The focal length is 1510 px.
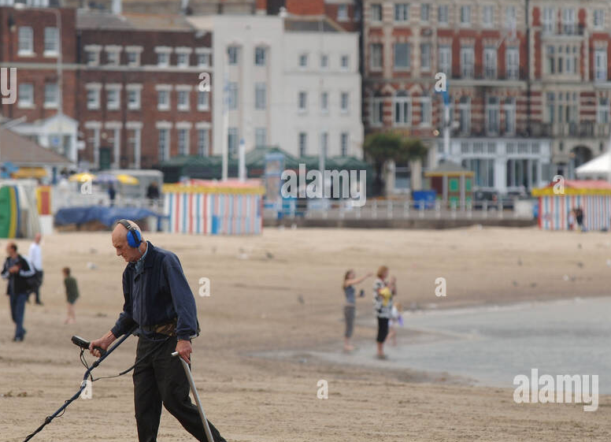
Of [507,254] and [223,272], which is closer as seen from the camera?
[223,272]

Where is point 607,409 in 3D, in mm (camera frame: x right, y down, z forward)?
(3539, 2205, 17676)

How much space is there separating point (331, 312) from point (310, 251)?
46.3 feet

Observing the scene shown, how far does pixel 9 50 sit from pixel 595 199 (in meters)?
33.4

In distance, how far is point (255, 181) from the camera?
179 feet

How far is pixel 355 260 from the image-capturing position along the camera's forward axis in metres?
45.2

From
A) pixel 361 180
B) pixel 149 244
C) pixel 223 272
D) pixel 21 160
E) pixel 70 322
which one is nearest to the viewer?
pixel 149 244

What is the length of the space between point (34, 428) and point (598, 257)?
1468 inches

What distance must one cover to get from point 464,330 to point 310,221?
29285mm

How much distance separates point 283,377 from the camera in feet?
67.4

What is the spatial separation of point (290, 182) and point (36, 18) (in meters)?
18.5

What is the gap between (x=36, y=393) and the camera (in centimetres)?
1668

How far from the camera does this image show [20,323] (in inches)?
927

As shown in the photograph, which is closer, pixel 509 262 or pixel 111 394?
pixel 111 394

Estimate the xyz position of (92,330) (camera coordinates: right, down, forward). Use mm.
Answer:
(-3746, 1925, 26639)

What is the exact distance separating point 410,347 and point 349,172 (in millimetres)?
51757

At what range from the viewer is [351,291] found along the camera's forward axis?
26.5 meters

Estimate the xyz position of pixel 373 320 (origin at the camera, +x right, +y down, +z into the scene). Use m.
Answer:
(1.47, 2.15, 32.70)

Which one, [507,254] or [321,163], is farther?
[321,163]

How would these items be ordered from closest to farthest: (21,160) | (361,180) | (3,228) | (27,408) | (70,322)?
1. (27,408)
2. (70,322)
3. (3,228)
4. (21,160)
5. (361,180)

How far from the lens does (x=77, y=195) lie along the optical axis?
5899 cm

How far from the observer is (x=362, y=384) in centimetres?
1985

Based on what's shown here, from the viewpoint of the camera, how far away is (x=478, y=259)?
154 feet
